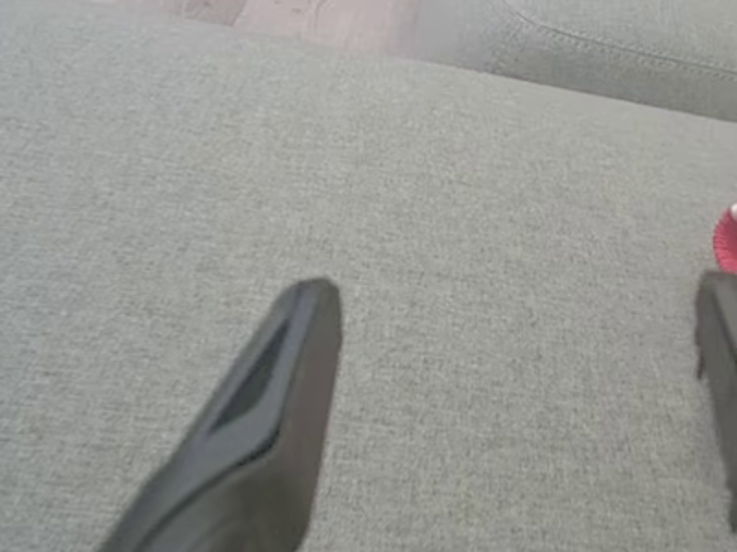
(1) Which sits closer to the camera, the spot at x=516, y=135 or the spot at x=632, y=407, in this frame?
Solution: spot at x=632, y=407
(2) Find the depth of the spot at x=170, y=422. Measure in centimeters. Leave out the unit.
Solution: 24.1
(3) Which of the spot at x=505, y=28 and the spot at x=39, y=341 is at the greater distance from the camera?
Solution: spot at x=505, y=28
